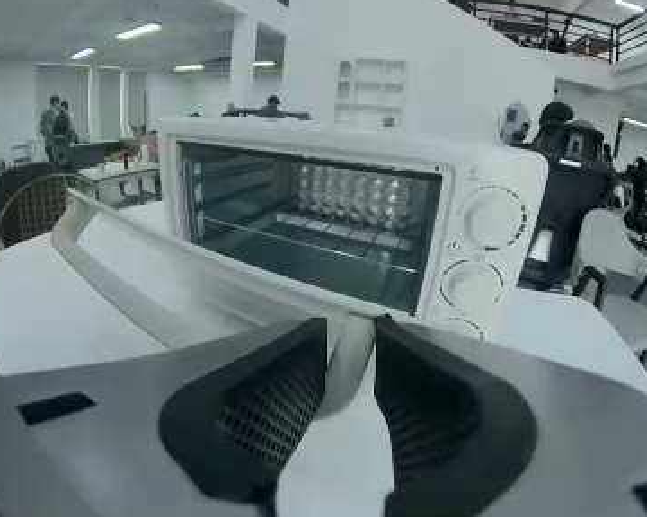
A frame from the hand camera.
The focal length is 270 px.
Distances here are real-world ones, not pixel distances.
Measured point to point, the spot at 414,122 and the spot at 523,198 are 3502mm apart.
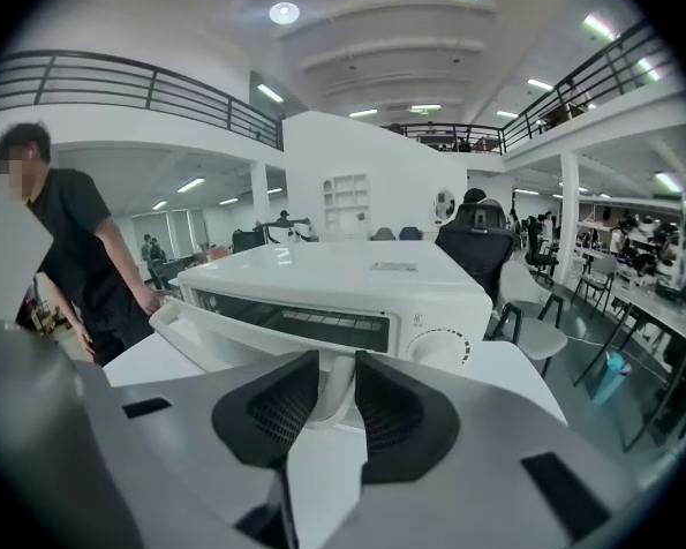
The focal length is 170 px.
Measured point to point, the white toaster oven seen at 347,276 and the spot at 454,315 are 109mm apart.
